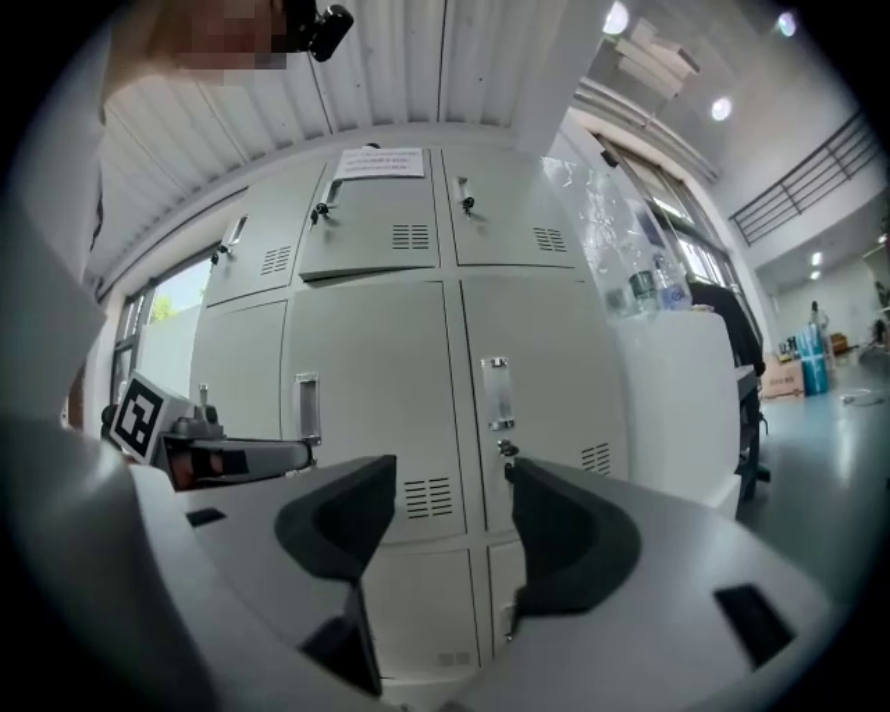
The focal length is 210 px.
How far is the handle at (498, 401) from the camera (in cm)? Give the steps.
Actual size ≈ 11.1 cm
Edges: (493, 356), (502, 428)
Size in pixels = √((502 - 493)² + (428 - 356)²) = 73 px
Distance from the camera = focal length × actual size / size in pixels = 210 × 11.1 / 73 = 31.9 cm
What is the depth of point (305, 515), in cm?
3.9
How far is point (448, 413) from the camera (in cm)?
30.5
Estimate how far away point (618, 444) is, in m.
0.30
